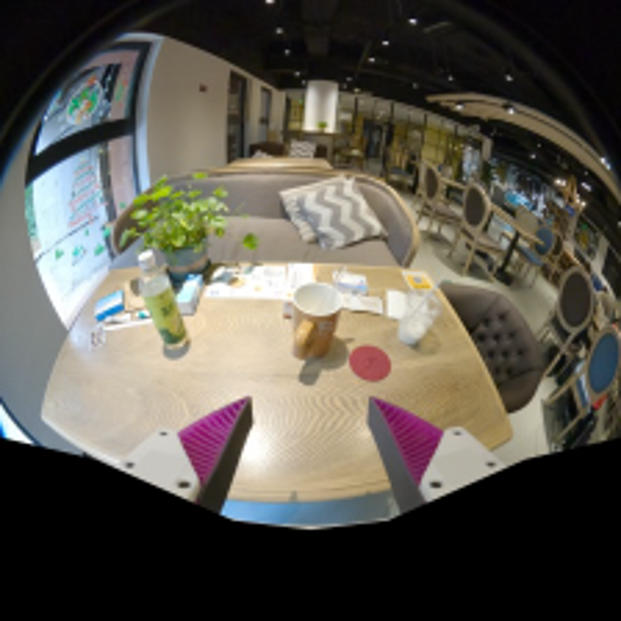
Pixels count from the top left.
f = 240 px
Please verify whether the lens is less than 46 in from the small red coaster at x=370, y=361. True or false?

true

distance camera the brown cup at x=317, y=320
Round it.

16 in

How far back is the green potted plant at x=178, y=223 relative to the wooden table at x=264, y=389, as seen by the camera? Round it.

3 in

